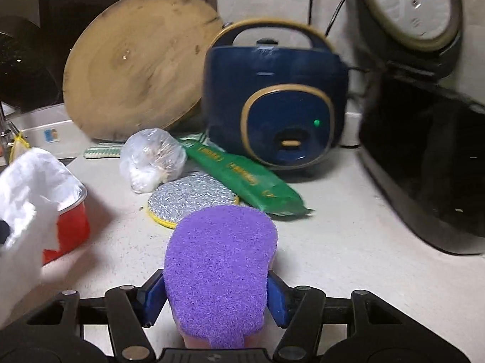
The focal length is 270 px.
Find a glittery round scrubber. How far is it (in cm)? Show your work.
Location: (192, 195)
Opposite edges: (149, 213), (223, 185)
Size in the image = √((223 - 149)² + (213 - 185)²) = 79 px
Physical size ≈ 9.5 cm
Depth = focal length · physical size / size in the image = 270 · 9.5 / 79 = 32.5 cm
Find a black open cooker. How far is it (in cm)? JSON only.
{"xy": [431, 149], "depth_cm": 20.0}
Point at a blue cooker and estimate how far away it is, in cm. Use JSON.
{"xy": [274, 103], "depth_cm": 27.4}
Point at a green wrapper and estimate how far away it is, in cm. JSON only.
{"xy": [246, 181], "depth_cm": 29.6}
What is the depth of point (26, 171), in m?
0.189
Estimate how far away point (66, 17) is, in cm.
49.8
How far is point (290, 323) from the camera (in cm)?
7.1
